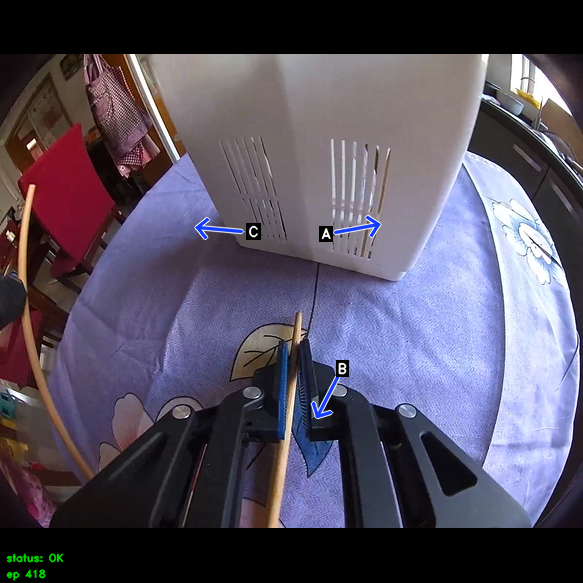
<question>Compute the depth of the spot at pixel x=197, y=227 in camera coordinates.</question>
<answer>214mm</answer>
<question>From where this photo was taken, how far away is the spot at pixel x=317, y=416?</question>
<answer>72mm</answer>
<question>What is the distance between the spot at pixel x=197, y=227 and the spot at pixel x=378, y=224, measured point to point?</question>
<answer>182mm</answer>
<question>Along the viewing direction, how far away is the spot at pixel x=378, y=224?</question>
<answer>108mm</answer>
